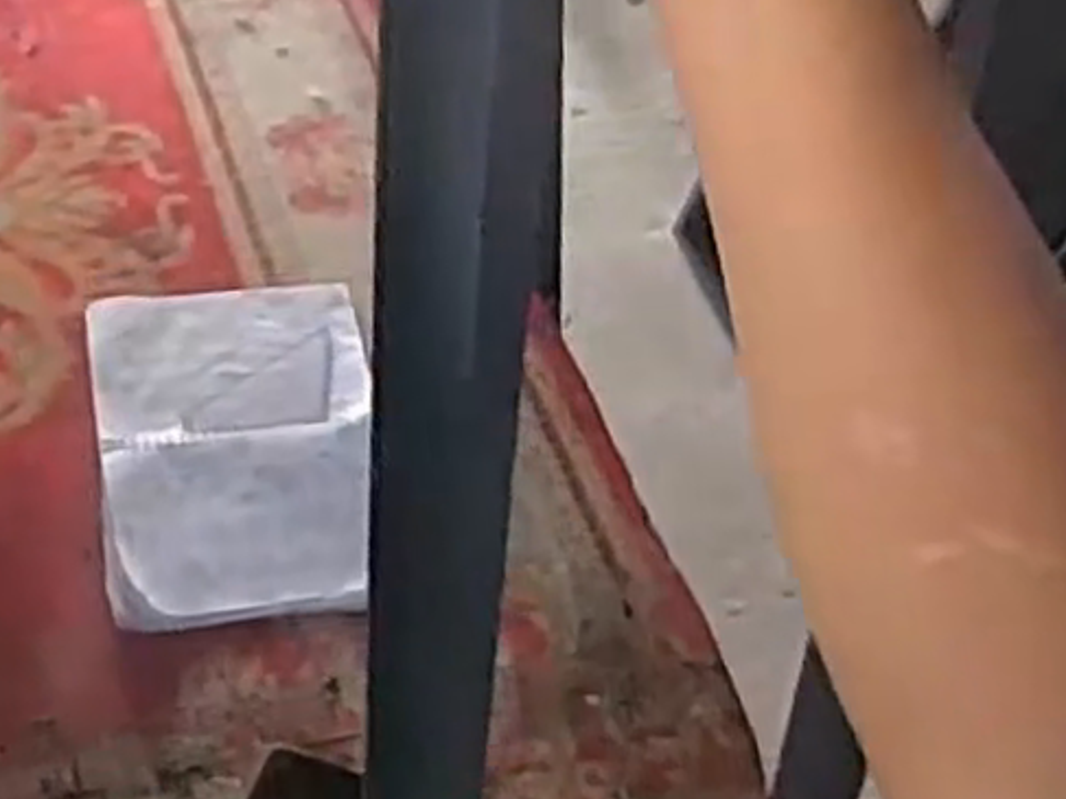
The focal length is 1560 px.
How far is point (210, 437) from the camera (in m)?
1.082
